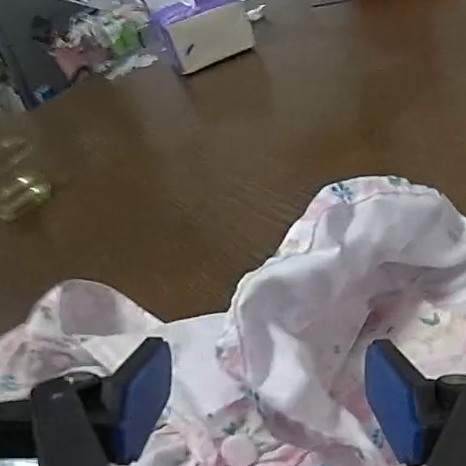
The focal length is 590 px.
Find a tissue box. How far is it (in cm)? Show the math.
Location: (206, 32)
Edges: (165, 45), (245, 12)
Size in the image = √((245 − 165)² + (45 − 12)²) = 87 px
True size ≈ 9.7 cm
Distance from the camera = focal length × true size ÷ size in the image = 590 × 9.7 ÷ 87 = 65.8 cm
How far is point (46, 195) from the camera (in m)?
0.498
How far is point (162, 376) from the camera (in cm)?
11.7
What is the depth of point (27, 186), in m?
0.484
